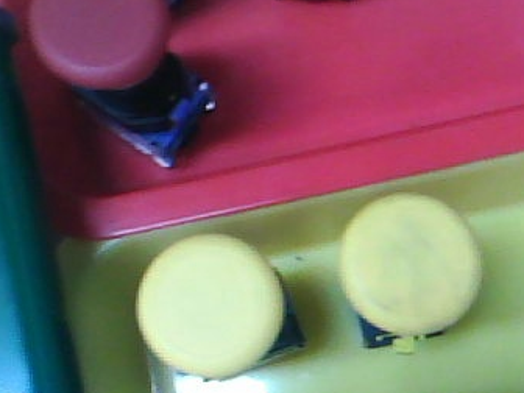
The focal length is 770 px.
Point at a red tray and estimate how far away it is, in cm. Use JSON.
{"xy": [499, 35], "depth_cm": 29.3}
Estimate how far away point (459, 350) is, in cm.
27.6
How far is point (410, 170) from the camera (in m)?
0.255
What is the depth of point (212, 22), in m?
0.297
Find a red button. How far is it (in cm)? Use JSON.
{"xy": [97, 11], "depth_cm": 21.5}
